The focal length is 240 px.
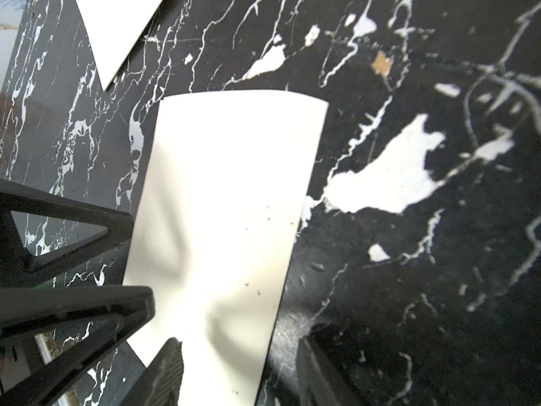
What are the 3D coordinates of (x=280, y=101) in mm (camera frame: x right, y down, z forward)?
(4, -43, 114)

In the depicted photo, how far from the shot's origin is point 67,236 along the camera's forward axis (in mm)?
181

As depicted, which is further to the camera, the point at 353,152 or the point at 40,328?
the point at 353,152

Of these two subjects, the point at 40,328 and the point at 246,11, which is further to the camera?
the point at 246,11

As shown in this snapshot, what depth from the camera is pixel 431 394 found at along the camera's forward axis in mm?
81

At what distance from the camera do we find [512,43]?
8.5cm

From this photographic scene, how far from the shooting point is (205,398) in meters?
0.113

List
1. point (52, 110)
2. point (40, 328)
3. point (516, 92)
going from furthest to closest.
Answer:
point (52, 110)
point (516, 92)
point (40, 328)

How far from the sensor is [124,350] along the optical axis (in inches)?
5.49

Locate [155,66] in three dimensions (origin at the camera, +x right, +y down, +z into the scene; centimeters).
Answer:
(-7.7, -8.5, 15.6)

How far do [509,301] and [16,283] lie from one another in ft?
0.649

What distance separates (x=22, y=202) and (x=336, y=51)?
0.152m

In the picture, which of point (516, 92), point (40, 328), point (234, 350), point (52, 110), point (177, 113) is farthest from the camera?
point (52, 110)

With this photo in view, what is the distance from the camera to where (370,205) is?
95 millimetres

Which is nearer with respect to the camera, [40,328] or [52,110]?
[40,328]

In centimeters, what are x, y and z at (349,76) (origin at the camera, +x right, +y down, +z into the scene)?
(3.1, -4.7, 10.4)

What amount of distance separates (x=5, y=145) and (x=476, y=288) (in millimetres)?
444

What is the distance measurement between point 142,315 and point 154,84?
13.3 cm

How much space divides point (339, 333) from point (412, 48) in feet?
0.328

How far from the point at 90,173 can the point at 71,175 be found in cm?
3.0

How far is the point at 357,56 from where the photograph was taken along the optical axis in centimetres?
10.3

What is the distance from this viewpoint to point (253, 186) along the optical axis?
0.376 feet

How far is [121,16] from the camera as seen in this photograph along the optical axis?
0.578 ft
